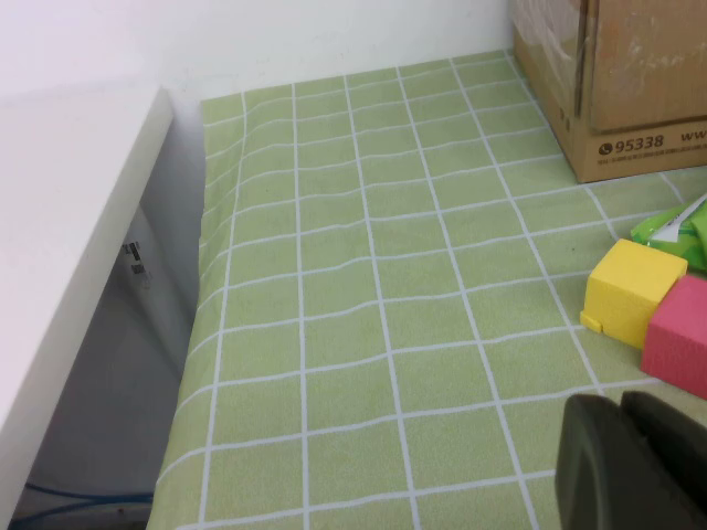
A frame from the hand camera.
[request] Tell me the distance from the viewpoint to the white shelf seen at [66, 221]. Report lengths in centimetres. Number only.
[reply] 48.0
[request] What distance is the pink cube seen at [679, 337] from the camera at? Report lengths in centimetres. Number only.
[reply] 30.7
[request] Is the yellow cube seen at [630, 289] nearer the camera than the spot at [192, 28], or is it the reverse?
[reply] yellow cube seen at [630, 289]
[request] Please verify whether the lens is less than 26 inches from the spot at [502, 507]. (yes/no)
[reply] Yes.
